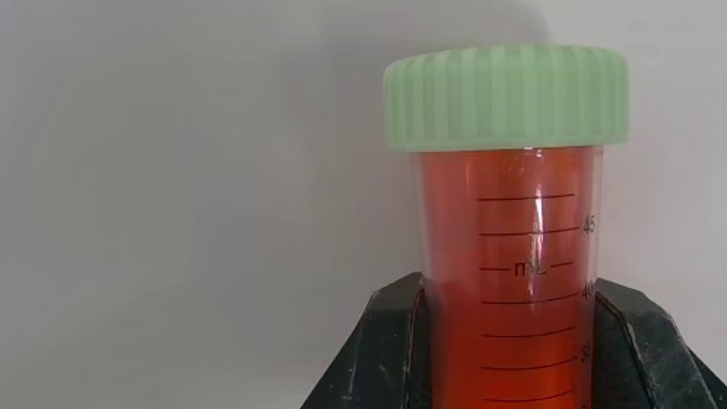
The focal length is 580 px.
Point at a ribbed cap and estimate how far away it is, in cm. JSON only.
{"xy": [508, 97], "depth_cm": 7.1}
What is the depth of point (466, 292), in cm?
8.0
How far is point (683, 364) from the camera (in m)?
0.069
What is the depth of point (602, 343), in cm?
8.2
